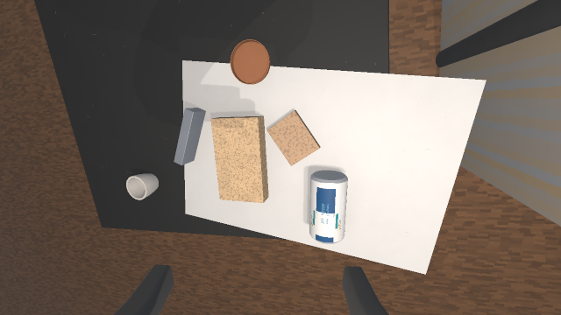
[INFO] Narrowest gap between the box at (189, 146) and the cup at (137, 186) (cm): 11cm
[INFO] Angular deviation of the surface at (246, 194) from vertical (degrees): 90°
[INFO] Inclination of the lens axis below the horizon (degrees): 69°
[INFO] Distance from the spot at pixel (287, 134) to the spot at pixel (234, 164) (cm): 12cm
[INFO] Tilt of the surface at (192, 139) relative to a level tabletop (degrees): 90°
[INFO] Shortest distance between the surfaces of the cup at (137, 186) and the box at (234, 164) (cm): 18cm
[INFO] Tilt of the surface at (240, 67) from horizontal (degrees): 0°
